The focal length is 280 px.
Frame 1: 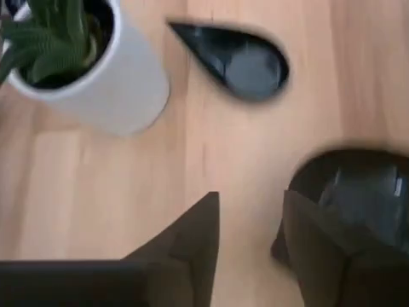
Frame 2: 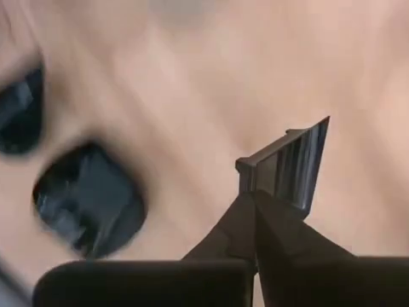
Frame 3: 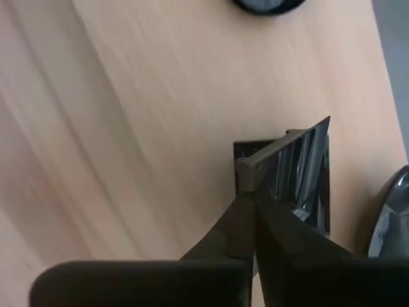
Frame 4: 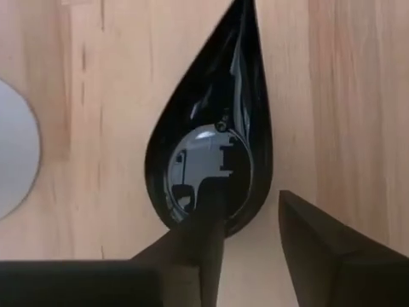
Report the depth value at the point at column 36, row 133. about 13.5 centimetres
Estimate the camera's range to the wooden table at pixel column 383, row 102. about 10.7 centimetres
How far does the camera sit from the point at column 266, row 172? about 9.8 centimetres
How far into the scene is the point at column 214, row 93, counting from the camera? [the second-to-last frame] about 15.2 centimetres
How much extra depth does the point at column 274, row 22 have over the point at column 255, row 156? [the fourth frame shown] about 2.0 centimetres
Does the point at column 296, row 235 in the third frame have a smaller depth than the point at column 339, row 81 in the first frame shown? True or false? true
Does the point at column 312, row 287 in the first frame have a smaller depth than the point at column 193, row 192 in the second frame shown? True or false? true
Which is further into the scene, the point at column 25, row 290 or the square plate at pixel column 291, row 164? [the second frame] the point at column 25, row 290
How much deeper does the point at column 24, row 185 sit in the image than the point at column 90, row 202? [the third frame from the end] about 3.4 centimetres
